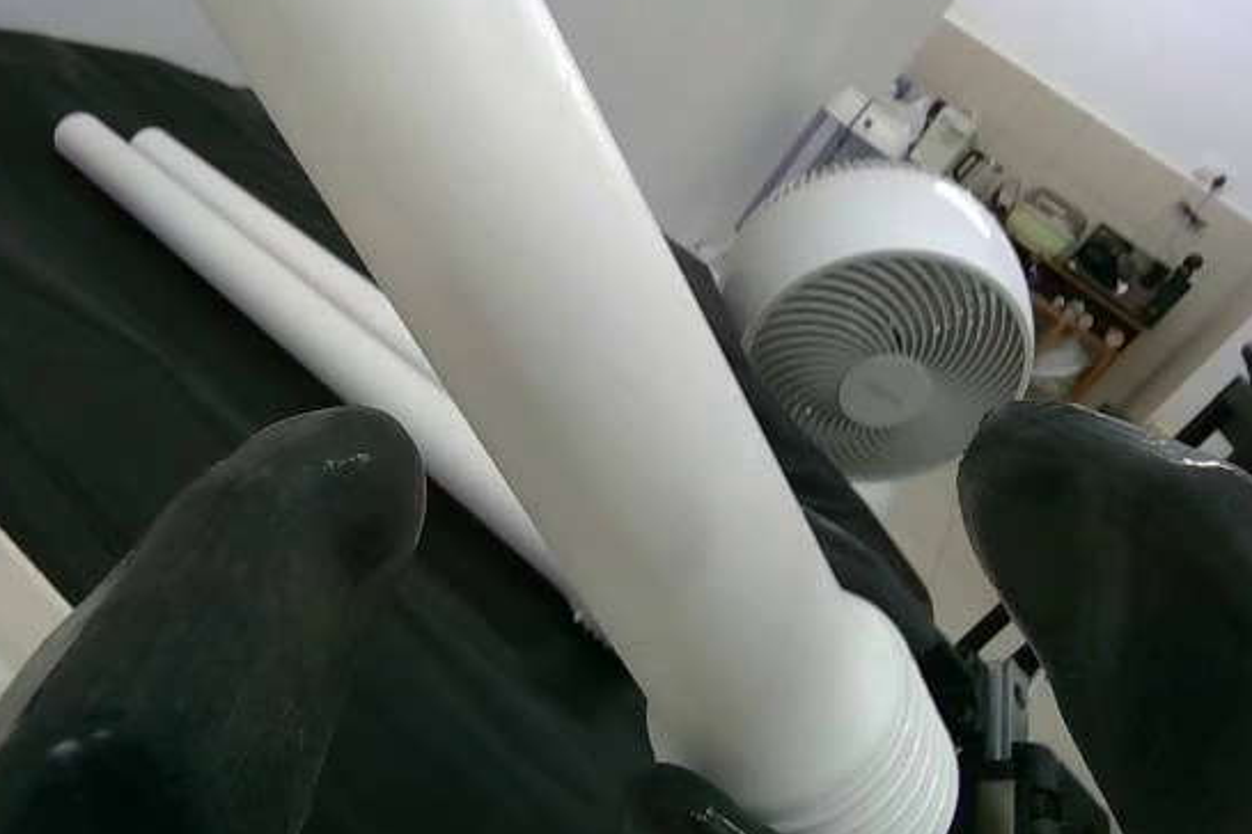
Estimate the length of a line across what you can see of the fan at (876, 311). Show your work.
Real span ≈ 22.7 cm
Edge pixels: (784, 404), (982, 206)
Span in pixels = √((982 - 784)² + (404 - 206)²) = 280 px
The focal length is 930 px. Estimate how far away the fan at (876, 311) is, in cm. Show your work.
Distance = focal length × real span / span in pixels = 930 × 22.7 / 280 = 75.4 cm
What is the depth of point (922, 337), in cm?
74.2
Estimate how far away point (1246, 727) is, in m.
0.063
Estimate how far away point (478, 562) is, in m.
0.398
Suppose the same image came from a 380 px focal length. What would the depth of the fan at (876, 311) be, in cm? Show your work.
Distance = focal length × real span / span in pixels = 380 × 22.7 / 280 = 30.8 cm
